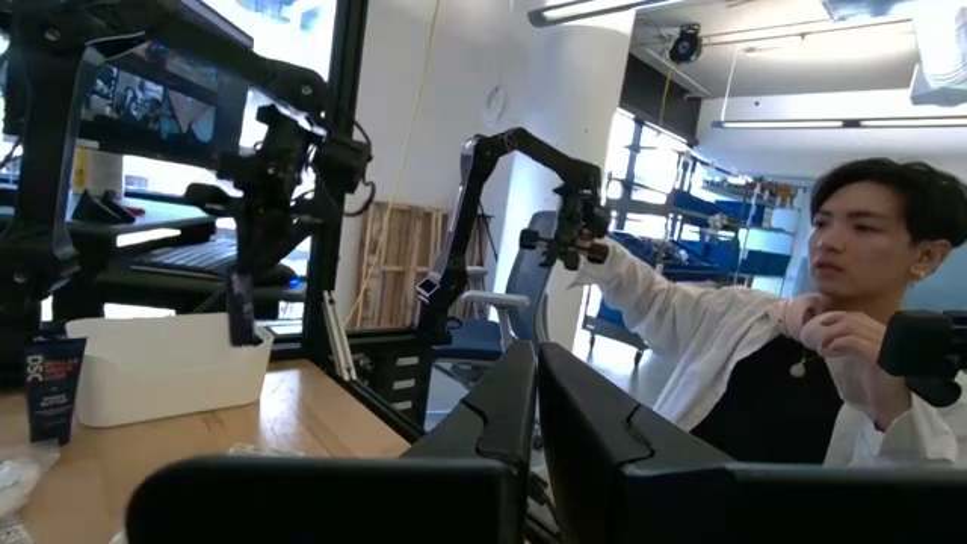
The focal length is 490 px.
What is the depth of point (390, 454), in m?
0.541
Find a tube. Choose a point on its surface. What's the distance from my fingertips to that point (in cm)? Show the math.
Where the fingertips would meet: at (533, 362), depth ≈ 11.0 cm
Tube: at (52, 355), depth ≈ 44.6 cm
Ahead = object depth - fingertip depth = 44.6 - 11.0 = 33.6 cm
Right of the fingertips ≈ -41.2 cm
Down from the fingertips ≈ 5.4 cm
Total distance = sqrt(ahead^2 + right^2 + down^2) = sqrt(33.6^2 + (-41.2)^2 + 5.4^2) = 53.4 cm
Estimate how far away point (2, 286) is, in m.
0.524
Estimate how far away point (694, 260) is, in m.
3.913
